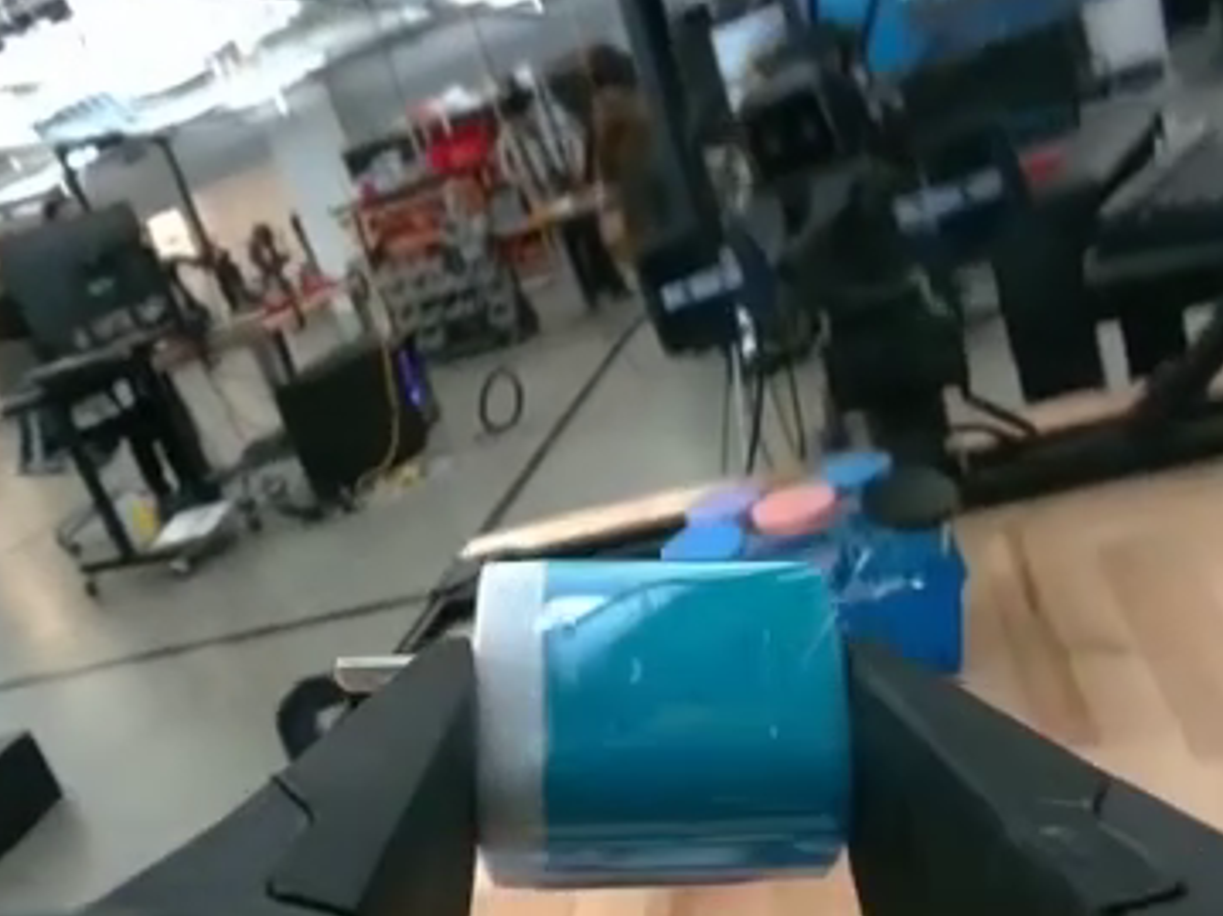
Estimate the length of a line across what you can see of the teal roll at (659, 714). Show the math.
Physical size: about 2.9 cm
Endpoints: (659, 563), (659, 883)
Size in the image = 883 - 563 = 320 px
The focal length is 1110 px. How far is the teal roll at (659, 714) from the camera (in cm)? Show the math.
Distance from the camera = focal length * physical size / size in the image = 1110 * 2.9 / 320 = 10.1 cm
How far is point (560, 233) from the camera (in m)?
5.438
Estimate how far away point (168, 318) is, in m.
4.127
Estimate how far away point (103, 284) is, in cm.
397.2
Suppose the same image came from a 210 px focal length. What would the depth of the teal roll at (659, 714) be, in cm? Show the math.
Distance from the camera = focal length * physical size / size in the image = 210 * 2.9 / 320 = 1.9 cm
